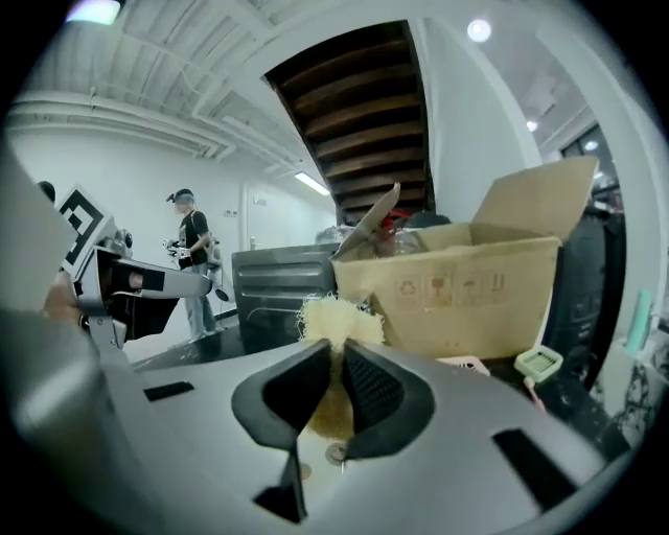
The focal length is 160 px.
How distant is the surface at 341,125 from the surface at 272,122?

About 0.96 m, straight-line.

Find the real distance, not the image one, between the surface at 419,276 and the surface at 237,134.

About 2.24 m apart.

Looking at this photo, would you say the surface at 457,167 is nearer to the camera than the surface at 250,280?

No

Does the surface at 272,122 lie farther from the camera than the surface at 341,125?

Yes

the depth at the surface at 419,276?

Estimated at 0.29 m.

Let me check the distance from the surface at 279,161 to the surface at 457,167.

Around 2.34 m, point to point.

